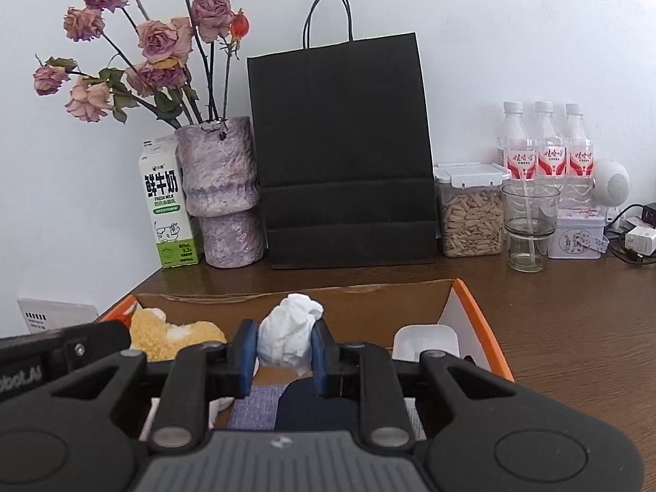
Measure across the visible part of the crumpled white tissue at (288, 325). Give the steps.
Actual span ≈ 2.7 cm
Endpoints: (280, 367), (296, 293)
Apparent span = √((296 - 280)² + (367 - 293)²) = 76 px
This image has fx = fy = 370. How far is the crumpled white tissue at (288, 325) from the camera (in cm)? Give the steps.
Depth = focal length · actual span / apparent span = 370 · 2.7 / 76 = 13.1 cm
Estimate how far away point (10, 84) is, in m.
0.750
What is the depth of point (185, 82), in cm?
47.6
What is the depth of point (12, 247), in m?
0.943
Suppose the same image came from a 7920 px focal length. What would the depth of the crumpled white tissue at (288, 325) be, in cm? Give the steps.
Depth = focal length · actual span / apparent span = 7920 · 2.7 / 76 = 281.4 cm
